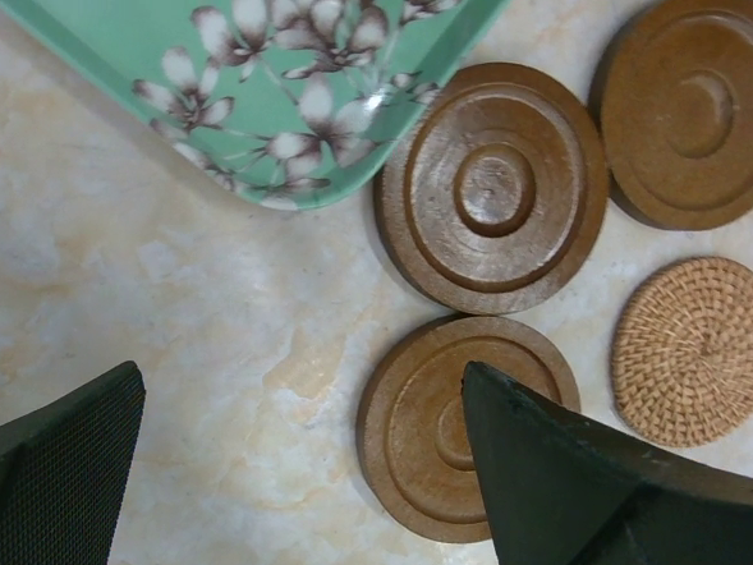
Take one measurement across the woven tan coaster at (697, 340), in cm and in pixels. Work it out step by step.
Real span ≈ 9.8 cm
Edges: (696, 260), (696, 445)
Span in the image = 445 − 260 = 185 px
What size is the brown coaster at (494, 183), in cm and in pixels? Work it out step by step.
Real span ≈ 10.9 cm
Edges: (420, 290), (576, 99)
Span in the image = √((576 − 420)² + (290 − 99)²) = 247 px
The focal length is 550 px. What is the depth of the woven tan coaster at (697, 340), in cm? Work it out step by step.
Distance = focal length × real span ÷ span in the image = 550 × 9.8 ÷ 185 = 29.1 cm
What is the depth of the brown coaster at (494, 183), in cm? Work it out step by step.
Distance = focal length × real span ÷ span in the image = 550 × 10.9 ÷ 247 = 24.3 cm
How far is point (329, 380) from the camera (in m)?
0.250
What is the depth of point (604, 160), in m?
0.250
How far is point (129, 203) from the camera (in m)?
0.224
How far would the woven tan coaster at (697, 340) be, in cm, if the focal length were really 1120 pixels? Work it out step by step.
Distance = focal length × real span ÷ span in the image = 1120 × 9.8 ÷ 185 = 59.3 cm
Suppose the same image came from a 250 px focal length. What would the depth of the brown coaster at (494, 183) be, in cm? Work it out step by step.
Distance = focal length × real span ÷ span in the image = 250 × 10.9 ÷ 247 = 11.0 cm
